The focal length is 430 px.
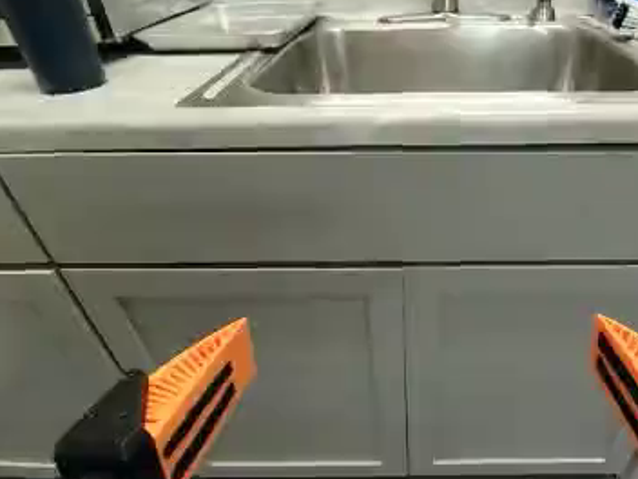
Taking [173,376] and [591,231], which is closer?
[173,376]

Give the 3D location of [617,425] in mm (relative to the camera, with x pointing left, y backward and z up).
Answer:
(-484, -612, -309)

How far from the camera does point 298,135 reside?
442mm

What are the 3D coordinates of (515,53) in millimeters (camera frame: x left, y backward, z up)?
(-350, -708, 338)

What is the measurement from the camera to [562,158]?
0.390 metres

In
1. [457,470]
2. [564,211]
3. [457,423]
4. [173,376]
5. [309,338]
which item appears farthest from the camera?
[457,470]

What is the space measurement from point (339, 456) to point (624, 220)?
2.001 ft

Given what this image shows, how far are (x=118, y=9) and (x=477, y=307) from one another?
0.618 metres

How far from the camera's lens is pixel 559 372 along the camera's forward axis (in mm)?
558

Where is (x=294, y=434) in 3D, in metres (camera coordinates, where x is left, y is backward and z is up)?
(0.036, -0.726, -0.318)

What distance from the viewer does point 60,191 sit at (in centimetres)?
53.1

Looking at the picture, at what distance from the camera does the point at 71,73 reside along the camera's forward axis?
0.536 metres

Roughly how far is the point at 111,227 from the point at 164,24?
373mm

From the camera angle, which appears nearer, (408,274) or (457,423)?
(408,274)

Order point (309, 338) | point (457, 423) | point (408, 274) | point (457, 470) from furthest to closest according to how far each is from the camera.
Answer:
point (457, 470) > point (457, 423) > point (309, 338) > point (408, 274)

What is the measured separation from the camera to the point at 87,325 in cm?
64.3

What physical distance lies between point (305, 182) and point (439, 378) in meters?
0.345

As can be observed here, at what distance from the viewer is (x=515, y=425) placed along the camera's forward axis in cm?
64.5

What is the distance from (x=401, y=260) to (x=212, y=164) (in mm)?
227

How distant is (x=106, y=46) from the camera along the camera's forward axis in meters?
0.671

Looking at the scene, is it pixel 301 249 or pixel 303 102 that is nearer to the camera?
pixel 303 102

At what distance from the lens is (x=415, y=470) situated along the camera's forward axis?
758 millimetres

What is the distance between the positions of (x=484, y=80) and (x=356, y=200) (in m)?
0.460
